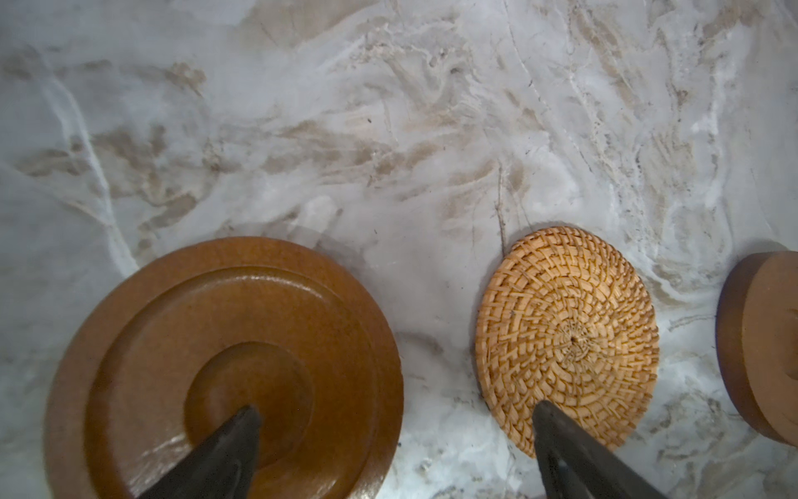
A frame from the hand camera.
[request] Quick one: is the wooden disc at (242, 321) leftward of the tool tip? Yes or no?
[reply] yes
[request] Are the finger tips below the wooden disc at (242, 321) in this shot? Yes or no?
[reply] yes
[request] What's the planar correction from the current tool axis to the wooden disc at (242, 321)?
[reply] 5.4 cm to the left, 2.5 cm up
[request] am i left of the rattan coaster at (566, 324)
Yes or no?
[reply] yes
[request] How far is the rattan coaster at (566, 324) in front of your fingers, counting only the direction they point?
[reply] ~4.3 cm
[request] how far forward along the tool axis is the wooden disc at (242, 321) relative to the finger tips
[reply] ~1.7 cm
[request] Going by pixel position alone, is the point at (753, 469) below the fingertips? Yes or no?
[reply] yes
